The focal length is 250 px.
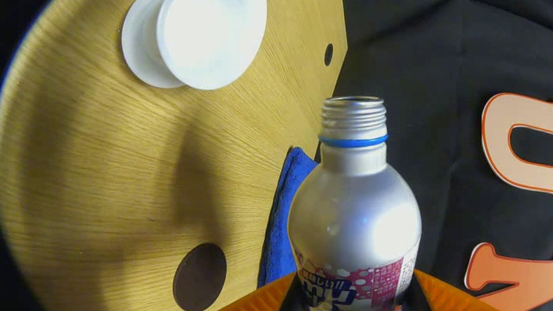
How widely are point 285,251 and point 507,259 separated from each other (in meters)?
0.367

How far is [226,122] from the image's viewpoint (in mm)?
243

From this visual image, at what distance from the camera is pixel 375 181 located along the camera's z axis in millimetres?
86

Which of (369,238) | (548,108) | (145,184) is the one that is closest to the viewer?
(369,238)

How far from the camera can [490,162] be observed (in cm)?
29.3

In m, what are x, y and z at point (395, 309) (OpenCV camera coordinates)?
(0.056, 0.095, 0.097)

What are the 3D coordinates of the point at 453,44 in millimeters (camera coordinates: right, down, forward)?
(357, -289, 382)

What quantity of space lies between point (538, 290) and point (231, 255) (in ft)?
1.647

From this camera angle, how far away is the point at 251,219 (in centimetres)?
32.0

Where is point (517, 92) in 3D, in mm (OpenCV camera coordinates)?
(473, -163, 304)

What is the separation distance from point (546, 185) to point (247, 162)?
487 millimetres

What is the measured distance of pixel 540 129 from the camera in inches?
10.29

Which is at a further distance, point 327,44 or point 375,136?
point 327,44

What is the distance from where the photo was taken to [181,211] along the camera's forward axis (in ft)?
0.682

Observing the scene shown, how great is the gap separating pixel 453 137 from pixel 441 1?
0.379 metres

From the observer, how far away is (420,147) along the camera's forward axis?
1.199 feet

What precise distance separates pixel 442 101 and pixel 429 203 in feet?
0.752

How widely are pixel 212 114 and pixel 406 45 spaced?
0.473m

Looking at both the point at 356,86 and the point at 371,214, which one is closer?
the point at 371,214

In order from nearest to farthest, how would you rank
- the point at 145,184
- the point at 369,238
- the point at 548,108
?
the point at 369,238, the point at 145,184, the point at 548,108

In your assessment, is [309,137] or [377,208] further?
[309,137]

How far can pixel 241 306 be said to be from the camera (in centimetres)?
9.9

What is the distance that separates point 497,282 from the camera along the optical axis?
0.214 m
